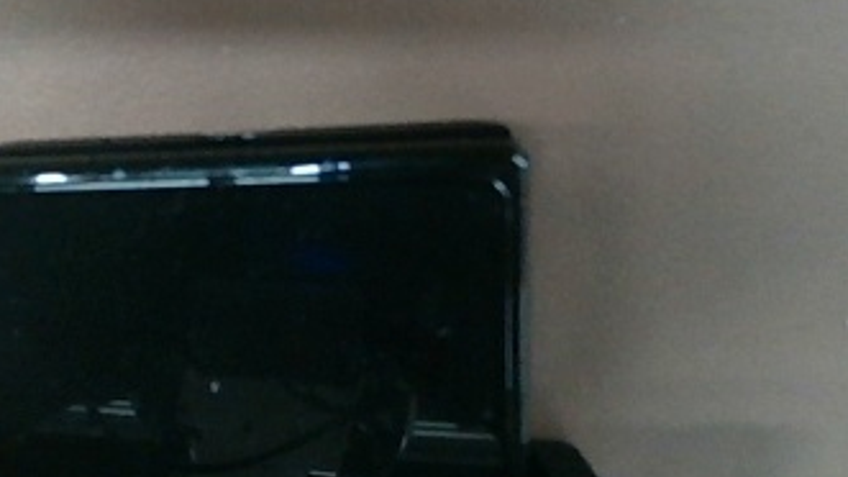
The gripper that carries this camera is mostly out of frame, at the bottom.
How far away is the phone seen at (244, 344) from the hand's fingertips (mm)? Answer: Estimated at 48 millimetres.
